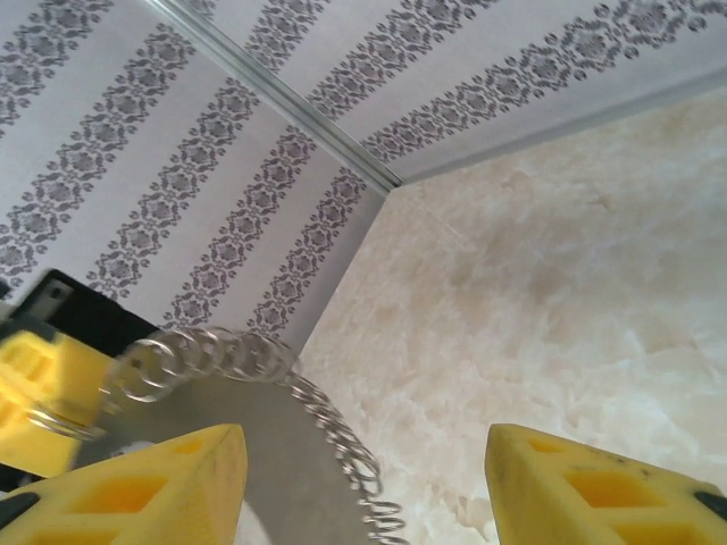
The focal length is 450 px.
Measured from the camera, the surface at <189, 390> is 0.176 meters away.
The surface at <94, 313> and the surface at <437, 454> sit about 0.325 meters from each other.
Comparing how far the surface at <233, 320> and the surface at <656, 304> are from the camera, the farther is the surface at <233, 320>.
